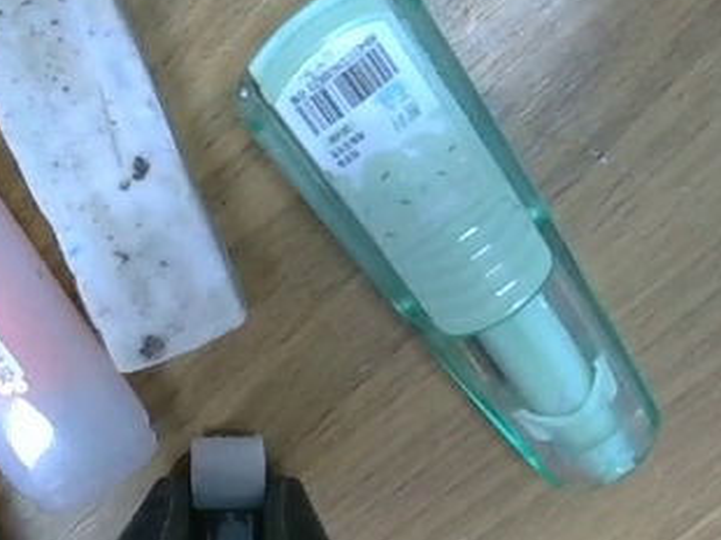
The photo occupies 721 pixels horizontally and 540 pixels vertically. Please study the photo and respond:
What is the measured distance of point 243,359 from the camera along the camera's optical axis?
142 mm

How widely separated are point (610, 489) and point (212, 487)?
0.225 feet

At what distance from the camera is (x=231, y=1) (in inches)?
5.00

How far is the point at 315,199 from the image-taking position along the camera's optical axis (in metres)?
0.12

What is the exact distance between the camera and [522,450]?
14.2cm

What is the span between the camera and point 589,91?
137 mm

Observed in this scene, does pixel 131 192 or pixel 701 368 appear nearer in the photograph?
pixel 131 192

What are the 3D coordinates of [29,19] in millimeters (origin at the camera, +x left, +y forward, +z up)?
(40, 110, 30)

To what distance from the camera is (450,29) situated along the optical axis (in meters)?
0.13

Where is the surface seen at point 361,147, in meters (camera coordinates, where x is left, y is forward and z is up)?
(0.000, 0.121, 0.015)

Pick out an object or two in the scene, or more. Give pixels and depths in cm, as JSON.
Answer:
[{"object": "speckled white eraser", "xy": [96, 152], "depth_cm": 11.9}]

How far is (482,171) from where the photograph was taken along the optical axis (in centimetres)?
12.5

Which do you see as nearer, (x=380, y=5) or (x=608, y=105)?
(x=380, y=5)

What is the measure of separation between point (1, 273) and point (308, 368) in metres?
0.05

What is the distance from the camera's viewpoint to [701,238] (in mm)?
145

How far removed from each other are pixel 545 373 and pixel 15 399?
0.249ft

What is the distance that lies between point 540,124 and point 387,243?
3.0 cm
